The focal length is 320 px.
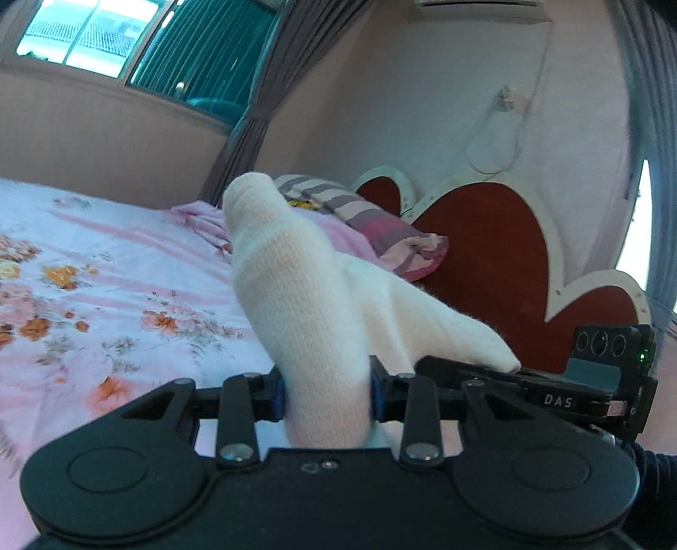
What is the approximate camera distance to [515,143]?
0.970 meters

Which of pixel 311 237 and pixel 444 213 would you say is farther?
pixel 444 213

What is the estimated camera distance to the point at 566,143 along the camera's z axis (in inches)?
32.59

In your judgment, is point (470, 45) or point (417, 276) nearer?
point (417, 276)

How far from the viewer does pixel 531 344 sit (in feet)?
2.792

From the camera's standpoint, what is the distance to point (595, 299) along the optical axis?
0.710 meters

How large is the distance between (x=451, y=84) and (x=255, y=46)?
4.103 ft

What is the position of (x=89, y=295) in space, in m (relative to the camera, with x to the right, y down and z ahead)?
(-0.360, 0.012, 0.364)

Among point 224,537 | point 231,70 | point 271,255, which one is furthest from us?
point 231,70

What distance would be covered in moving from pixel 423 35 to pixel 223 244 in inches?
65.76

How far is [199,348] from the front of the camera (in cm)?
39.8

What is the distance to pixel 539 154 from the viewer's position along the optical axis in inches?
35.46

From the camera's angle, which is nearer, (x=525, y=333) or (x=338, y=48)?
(x=525, y=333)

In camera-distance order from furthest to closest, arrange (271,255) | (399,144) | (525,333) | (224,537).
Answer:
(399,144) > (525,333) > (271,255) > (224,537)

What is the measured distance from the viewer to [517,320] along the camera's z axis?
0.890 m

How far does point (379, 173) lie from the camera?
1374 mm

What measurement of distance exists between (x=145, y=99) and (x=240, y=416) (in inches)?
70.08

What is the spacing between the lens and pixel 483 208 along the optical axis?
1.010 m

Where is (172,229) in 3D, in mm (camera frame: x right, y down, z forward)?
(-460, -167, 814)

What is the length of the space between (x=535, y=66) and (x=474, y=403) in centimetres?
155.1

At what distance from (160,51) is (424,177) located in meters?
1.707

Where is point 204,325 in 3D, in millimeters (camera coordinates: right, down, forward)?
(-198, 59, 457)

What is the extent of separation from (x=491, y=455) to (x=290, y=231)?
109mm
